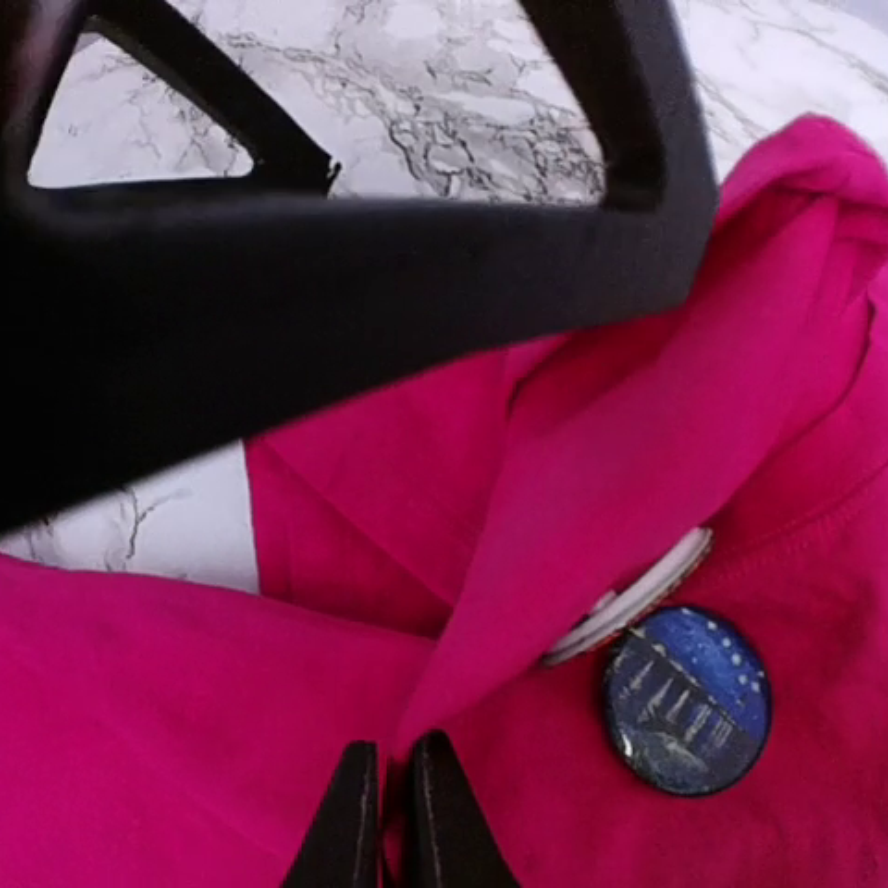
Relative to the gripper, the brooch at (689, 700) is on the right.
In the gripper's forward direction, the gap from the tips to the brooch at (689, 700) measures 2 cm.
